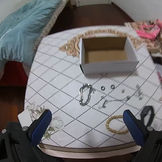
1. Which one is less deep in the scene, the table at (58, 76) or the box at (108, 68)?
the box
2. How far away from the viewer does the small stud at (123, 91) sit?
10.2 inches
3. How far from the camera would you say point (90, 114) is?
9.9 inches
